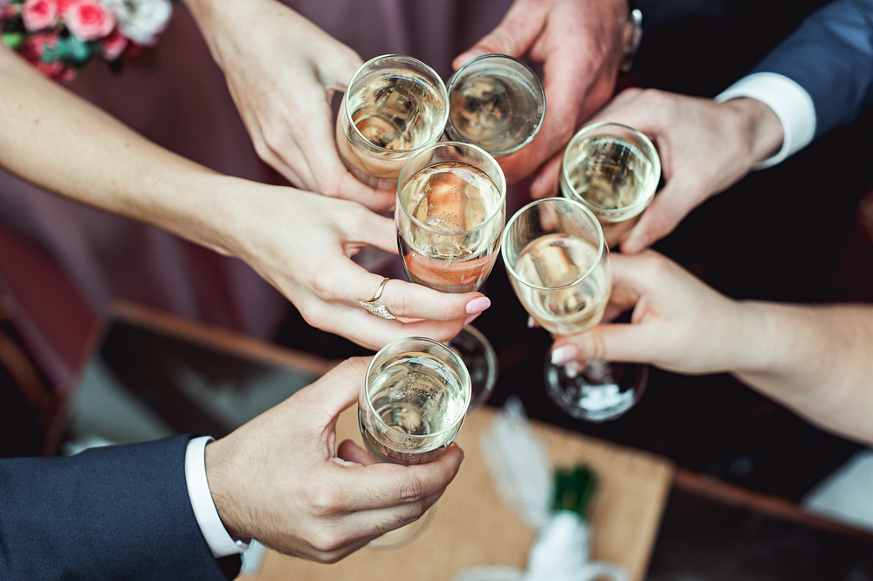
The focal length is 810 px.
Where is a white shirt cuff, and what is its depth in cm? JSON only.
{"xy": [206, 501], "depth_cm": 43.0}
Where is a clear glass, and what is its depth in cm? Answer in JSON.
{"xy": [568, 299], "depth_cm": 47.6}
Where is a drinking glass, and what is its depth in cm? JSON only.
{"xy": [452, 233], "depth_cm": 39.1}
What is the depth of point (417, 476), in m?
0.404
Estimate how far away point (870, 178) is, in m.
0.663
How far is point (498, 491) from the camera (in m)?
0.638
